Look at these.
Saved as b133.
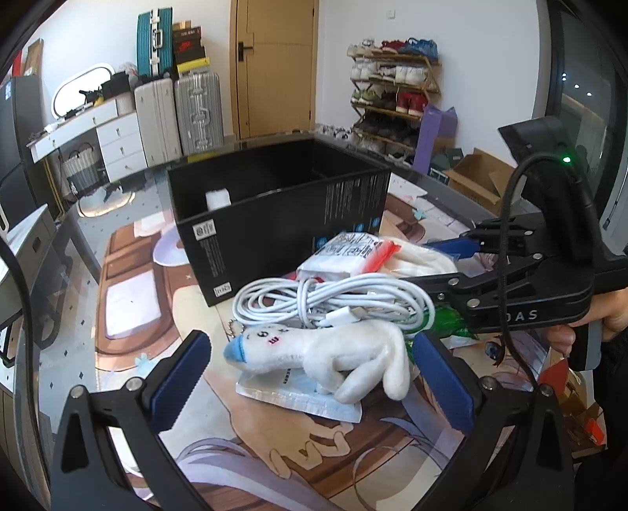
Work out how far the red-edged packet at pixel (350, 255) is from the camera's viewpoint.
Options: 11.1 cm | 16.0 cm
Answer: 16.0 cm
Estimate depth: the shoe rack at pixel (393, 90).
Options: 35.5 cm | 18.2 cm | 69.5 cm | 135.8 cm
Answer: 135.8 cm
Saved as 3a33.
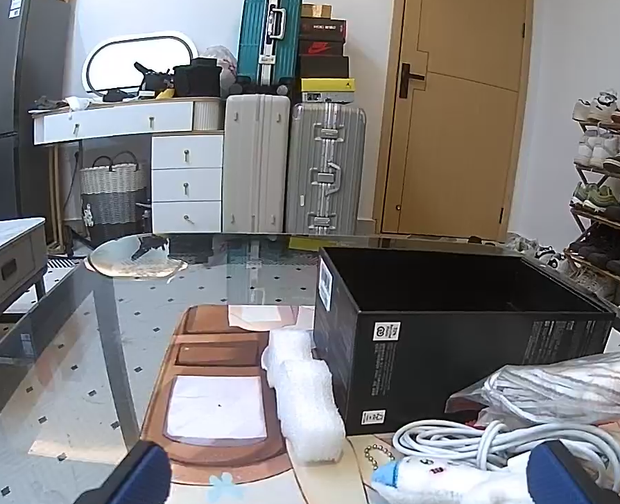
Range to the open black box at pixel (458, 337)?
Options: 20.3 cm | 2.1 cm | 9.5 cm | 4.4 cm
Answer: 20.3 cm
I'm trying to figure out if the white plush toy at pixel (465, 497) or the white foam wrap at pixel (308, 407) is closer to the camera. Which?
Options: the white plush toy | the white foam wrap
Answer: the white plush toy
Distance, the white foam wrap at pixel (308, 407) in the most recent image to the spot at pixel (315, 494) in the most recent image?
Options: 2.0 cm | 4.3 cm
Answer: 4.3 cm
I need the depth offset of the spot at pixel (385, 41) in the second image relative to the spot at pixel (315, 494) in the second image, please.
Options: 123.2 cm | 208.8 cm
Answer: 208.8 cm
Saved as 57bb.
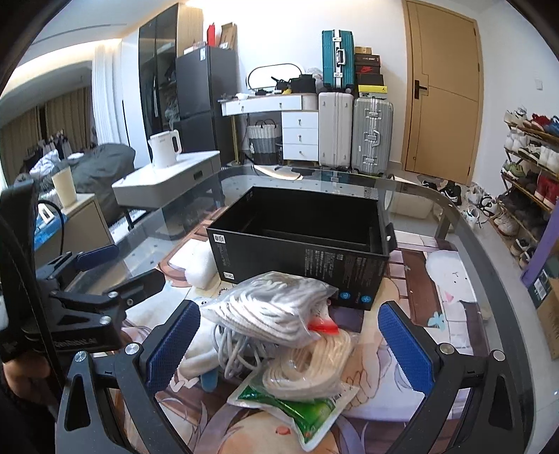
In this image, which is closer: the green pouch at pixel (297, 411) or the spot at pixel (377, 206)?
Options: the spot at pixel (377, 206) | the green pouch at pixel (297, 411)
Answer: the green pouch at pixel (297, 411)
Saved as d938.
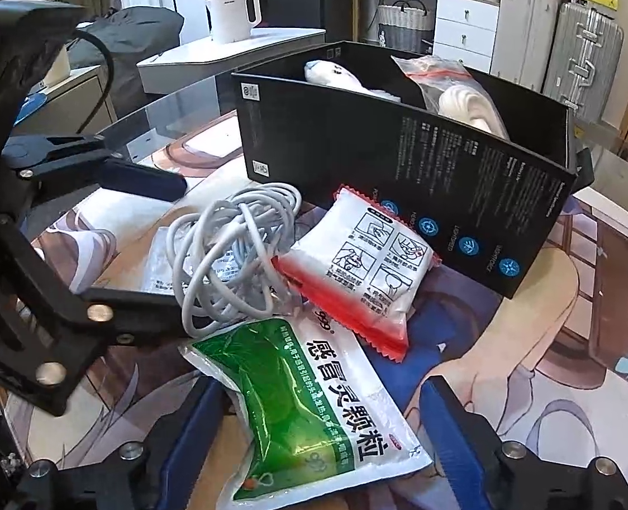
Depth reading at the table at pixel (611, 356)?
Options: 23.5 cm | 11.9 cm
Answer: 11.9 cm
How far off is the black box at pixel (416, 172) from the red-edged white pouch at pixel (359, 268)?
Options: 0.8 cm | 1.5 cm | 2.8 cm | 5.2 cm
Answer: 5.2 cm
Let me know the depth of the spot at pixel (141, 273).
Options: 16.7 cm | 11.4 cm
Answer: 16.7 cm
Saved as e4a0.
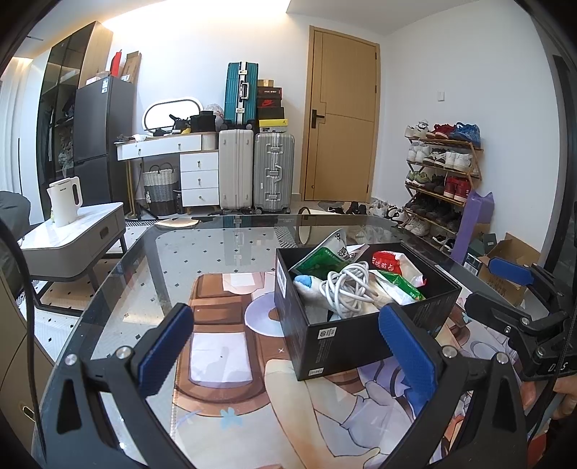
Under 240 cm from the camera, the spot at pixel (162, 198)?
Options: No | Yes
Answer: Yes
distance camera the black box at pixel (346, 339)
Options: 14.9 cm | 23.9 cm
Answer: 14.9 cm
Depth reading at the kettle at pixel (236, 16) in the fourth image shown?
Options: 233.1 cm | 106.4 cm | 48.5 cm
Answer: 106.4 cm
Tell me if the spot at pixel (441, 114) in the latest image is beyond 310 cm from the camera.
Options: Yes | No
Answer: No
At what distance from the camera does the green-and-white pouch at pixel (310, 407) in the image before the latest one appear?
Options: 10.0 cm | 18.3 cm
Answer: 10.0 cm
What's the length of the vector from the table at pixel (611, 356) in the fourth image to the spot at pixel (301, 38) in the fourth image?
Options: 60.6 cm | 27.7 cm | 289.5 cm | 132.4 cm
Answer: 132.4 cm
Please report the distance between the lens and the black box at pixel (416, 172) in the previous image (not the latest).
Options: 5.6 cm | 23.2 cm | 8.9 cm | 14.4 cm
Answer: 14.4 cm
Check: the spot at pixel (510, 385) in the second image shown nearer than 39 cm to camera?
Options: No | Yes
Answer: Yes
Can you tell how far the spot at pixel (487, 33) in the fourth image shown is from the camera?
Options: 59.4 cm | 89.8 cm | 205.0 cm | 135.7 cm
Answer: 135.7 cm
